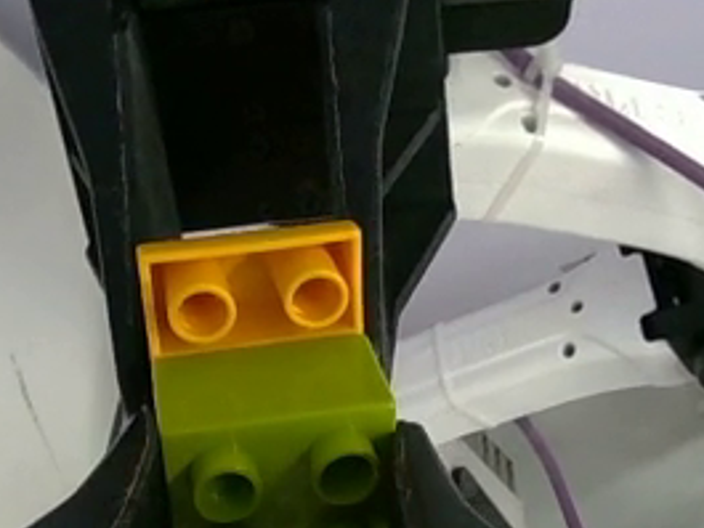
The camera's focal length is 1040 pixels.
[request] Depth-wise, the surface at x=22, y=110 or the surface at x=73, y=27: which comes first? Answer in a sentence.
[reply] Pretty sure it's the surface at x=73, y=27.
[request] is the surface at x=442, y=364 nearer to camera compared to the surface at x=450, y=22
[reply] no
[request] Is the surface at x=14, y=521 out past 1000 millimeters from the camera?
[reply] no
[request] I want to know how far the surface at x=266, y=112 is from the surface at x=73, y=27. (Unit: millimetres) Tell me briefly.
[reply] Approximately 51 millimeters.
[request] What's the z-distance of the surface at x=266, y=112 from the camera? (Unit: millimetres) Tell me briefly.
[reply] Depth: 225 millimeters.
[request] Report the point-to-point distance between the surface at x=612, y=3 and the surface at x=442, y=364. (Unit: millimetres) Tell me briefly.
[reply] Straight line: 326 millimeters.
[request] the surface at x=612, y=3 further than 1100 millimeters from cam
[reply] no
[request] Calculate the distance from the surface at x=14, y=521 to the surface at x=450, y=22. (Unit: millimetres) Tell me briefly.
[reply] About 386 millimeters apart.
